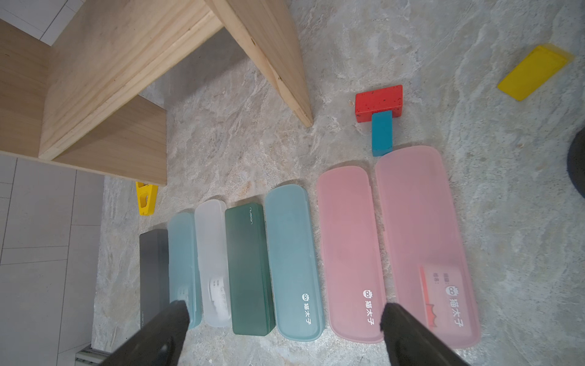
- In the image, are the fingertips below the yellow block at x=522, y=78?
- yes
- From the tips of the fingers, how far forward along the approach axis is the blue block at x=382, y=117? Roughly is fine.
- about 23 cm
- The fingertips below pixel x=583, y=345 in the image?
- no
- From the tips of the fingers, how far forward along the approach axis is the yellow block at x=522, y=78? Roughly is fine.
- about 19 cm
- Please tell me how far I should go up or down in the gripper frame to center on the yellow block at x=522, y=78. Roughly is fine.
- 9 cm up
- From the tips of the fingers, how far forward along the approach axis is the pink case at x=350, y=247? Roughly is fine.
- about 17 cm
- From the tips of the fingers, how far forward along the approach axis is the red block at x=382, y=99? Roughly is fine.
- about 24 cm
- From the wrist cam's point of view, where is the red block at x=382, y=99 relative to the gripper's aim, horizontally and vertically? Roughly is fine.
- 13 cm to the right, 7 cm up
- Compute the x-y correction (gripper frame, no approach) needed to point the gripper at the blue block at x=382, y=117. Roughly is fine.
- 13 cm to the right, 5 cm up
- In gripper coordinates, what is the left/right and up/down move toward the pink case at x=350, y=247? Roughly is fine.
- 9 cm to the right, 11 cm down
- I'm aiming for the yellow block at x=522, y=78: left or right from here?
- right
